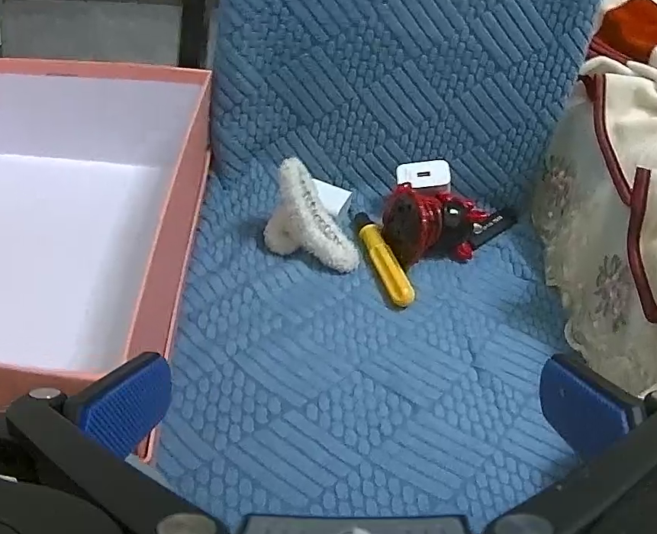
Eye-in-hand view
> what is distance of pixel (x=340, y=274) to the camera
(A) 52.9 centimeters
(B) 97.3 centimeters
A
> Guess how far pixel (x=646, y=276) is from the lens.
(A) 19.8 centimeters
(B) 42.3 centimeters
B
> please estimate depth for pixel (x=259, y=211)
(A) 56.8 centimeters
(B) 29.4 centimeters
(C) 15.2 centimeters
A
> Guess how far pixel (x=154, y=76) is from the lens.
(A) 50.8 centimeters
(B) 32.3 centimeters
A
> What is the distance between the camera and pixel (x=299, y=102)?
(A) 11.8 centimeters
(B) 25.6 centimeters
(C) 55.4 centimeters
(D) 5.4 centimeters
C
